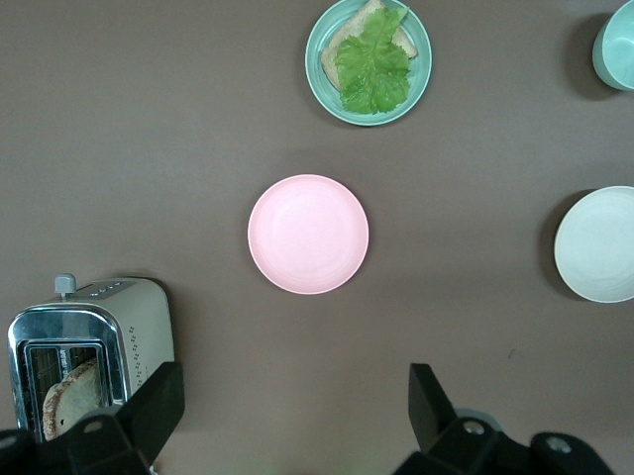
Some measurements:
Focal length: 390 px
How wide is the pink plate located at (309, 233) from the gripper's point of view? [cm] 20.0 centimeters
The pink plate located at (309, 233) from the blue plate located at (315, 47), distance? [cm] 29.9 centimeters
